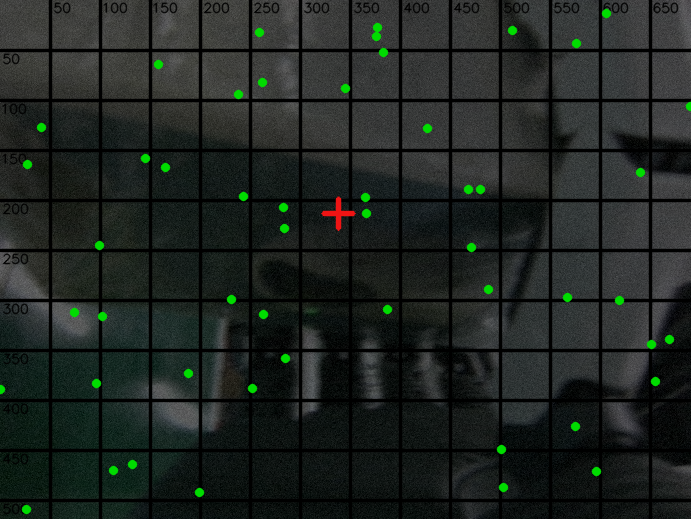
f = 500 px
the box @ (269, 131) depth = 10.6 centimetres
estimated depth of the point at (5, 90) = 10.0 centimetres
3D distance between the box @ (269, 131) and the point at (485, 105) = 5.1 centimetres
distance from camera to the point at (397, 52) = 11.9 centimetres
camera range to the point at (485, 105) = 11.8 centimetres
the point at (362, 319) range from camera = 16.3 centimetres
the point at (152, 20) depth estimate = 11.2 centimetres
